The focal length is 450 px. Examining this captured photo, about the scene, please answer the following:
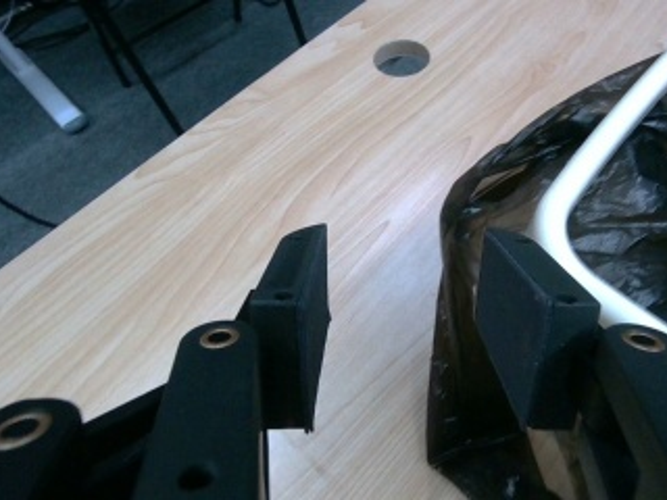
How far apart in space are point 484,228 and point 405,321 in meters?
0.128

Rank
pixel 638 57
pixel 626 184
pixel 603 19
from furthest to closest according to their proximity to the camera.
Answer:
pixel 603 19, pixel 638 57, pixel 626 184

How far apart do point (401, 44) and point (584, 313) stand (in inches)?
15.57

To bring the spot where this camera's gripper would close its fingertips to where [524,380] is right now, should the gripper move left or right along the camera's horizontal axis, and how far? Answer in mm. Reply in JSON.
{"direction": "right", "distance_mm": 17}

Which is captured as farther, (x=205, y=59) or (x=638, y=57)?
(x=205, y=59)

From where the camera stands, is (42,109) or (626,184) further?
(42,109)

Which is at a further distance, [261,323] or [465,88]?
[465,88]

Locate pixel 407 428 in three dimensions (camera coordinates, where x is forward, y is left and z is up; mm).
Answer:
(245, -41, -98)

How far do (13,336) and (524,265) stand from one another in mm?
342

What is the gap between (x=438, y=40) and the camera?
0.403m

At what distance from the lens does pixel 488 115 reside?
13.79 inches

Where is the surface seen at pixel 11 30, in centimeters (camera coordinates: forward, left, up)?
(160.9, 109.3, 75.0)

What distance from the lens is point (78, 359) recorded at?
297 mm

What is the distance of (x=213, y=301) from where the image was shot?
30.3 cm

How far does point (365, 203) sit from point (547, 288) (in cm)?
25.3

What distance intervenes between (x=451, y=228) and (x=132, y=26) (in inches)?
67.93

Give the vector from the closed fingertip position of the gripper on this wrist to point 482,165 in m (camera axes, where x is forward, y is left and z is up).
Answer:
(0.056, -0.040, 0.040)

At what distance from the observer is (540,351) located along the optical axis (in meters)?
0.074

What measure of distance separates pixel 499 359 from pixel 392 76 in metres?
0.356

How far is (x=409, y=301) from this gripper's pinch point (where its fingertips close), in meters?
0.174

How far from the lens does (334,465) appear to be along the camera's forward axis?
0.242 metres

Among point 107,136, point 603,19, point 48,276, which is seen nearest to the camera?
point 48,276

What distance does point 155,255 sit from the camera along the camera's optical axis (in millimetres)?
329

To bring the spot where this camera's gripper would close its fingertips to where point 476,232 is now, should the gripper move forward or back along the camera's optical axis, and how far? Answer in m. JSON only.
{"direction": "forward", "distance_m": 0.049}

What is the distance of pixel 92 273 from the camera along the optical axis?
1.079ft

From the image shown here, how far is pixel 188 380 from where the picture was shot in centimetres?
6.3

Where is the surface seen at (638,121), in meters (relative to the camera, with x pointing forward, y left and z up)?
(0.138, -0.098, 0.041)
